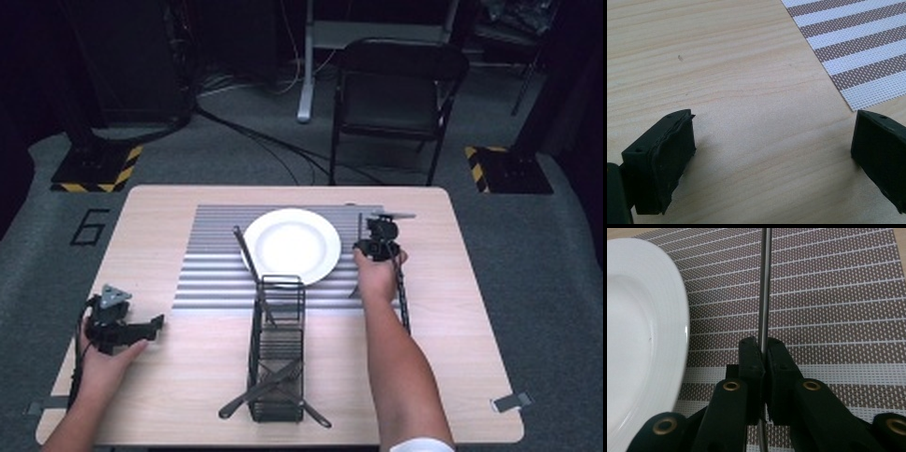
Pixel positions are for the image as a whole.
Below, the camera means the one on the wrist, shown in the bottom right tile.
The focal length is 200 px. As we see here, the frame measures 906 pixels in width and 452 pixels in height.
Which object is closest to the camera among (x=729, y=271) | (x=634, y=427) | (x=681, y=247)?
(x=634, y=427)

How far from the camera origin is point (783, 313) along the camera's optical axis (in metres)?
0.14

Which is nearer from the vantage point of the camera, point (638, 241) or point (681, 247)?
point (638, 241)

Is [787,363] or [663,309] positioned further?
[663,309]

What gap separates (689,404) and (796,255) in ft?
0.42

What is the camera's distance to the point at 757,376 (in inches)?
3.01

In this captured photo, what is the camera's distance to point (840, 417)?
58mm

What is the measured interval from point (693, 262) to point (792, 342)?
0.381ft

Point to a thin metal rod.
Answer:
(764, 288)

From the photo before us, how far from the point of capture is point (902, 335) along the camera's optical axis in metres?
0.11

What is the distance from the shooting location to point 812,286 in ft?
0.45

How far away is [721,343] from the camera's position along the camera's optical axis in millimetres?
141

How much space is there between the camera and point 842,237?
14.4 cm

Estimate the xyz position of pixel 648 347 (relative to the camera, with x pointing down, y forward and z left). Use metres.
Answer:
(0.006, 0.147, 0.081)

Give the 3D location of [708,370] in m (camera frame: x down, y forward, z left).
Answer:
(0.021, 0.137, 0.033)

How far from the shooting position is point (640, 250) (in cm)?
14.7

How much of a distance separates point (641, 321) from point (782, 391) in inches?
5.27
